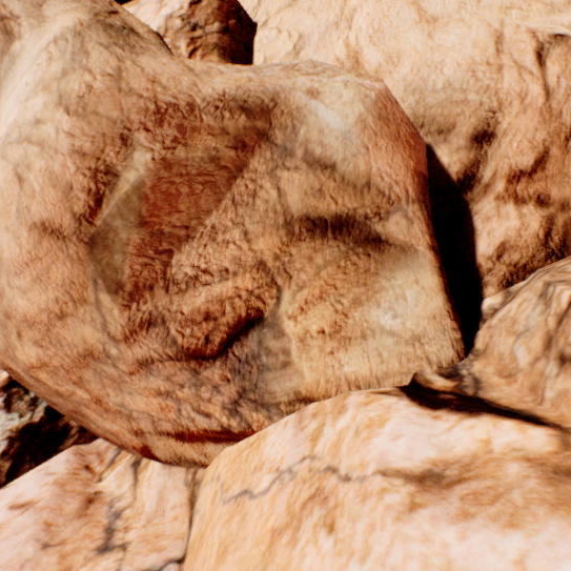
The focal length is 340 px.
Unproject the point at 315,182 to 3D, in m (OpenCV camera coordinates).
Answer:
(0.45, -1.56, 5.02)

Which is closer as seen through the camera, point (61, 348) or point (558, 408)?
point (558, 408)

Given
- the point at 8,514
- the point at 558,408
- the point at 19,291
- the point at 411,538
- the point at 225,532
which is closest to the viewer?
the point at 411,538

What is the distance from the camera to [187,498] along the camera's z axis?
18.0 ft

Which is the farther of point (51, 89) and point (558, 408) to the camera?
point (51, 89)

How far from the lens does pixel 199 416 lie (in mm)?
5059

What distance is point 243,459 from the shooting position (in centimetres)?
470

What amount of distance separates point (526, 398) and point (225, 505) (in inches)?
140

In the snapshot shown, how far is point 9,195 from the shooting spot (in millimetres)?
4643

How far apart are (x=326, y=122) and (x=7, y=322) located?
19.8ft

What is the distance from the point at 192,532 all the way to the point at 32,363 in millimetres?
3810

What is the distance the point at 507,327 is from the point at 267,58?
7.86m

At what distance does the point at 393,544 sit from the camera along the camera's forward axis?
2189mm

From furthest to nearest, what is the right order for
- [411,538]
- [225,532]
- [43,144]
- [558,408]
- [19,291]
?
[19,291] > [43,144] > [225,532] > [558,408] > [411,538]

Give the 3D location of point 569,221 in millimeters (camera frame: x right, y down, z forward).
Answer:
(4840, -1109, 5843)

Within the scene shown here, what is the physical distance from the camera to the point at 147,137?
4.60 metres

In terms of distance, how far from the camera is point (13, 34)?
18.2 feet

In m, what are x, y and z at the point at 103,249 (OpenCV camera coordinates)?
(-2.47, -0.49, 4.47)

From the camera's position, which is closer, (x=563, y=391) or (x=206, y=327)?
(x=563, y=391)

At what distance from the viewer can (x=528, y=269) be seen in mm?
6125

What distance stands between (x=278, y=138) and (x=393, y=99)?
1.91 m

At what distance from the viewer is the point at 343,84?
492cm

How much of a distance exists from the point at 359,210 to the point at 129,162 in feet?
11.1
